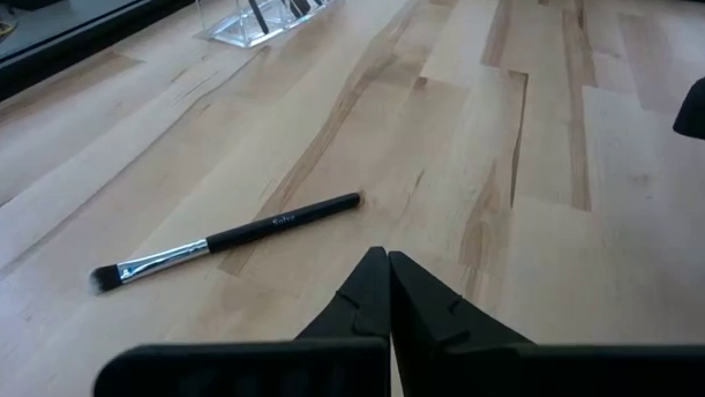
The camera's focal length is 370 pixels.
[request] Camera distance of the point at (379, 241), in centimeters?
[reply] 19.4
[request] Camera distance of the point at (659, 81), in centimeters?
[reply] 31.9
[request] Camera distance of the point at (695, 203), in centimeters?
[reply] 21.8
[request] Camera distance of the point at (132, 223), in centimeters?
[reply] 19.9
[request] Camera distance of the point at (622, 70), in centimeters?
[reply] 32.9
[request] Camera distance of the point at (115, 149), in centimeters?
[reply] 24.0
